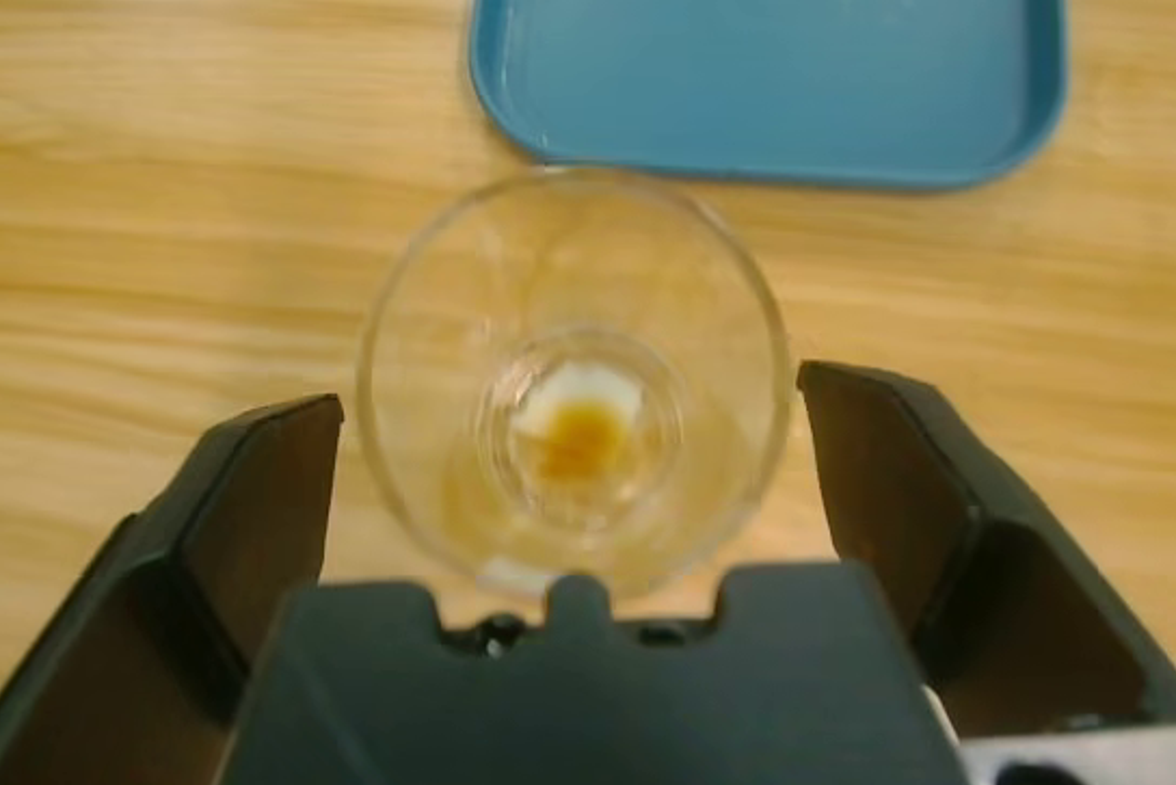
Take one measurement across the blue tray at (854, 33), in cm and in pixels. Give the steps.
Real size ≈ 17.2 cm
Edge pixels: (472, 35), (1064, 35)
Apparent size = 1064 - 472 = 592 px
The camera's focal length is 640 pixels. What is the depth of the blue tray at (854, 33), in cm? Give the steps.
Depth = focal length · real size / apparent size = 640 · 17.2 / 592 = 18.6 cm
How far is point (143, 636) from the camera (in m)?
0.073
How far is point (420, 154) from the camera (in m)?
0.198
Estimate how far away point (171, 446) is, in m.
0.193
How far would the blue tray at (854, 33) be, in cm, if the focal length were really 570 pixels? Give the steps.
Depth = focal length · real size / apparent size = 570 · 17.2 / 592 = 16.6 cm
